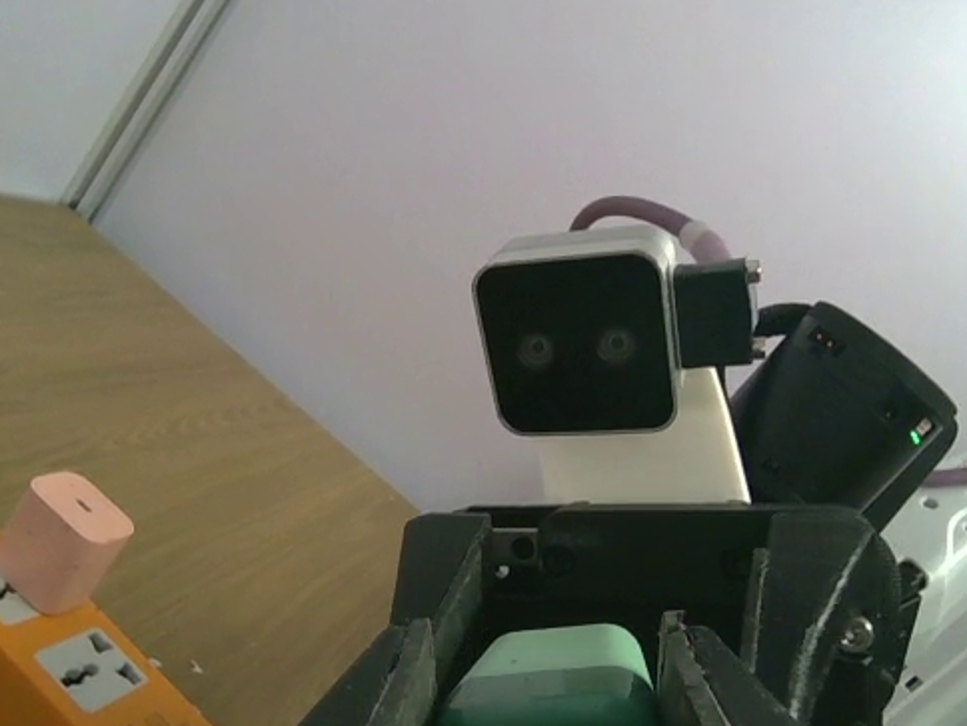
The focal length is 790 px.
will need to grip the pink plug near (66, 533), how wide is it Roughly 4 cm.
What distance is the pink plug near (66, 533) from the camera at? Roughly 31 cm.
